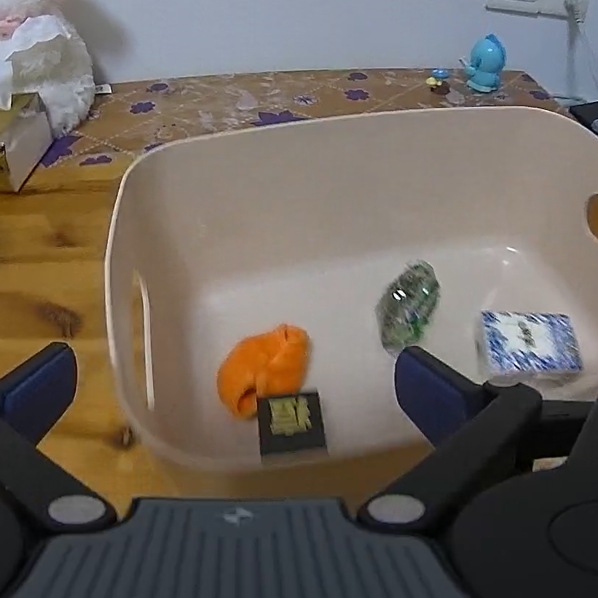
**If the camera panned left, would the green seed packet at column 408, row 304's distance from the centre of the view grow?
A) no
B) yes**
B

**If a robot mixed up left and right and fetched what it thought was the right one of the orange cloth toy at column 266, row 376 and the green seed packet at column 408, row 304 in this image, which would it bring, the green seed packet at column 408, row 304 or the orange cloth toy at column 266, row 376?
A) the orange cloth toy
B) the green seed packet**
A

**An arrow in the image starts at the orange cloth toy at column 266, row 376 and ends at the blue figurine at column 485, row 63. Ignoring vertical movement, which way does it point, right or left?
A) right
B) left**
A

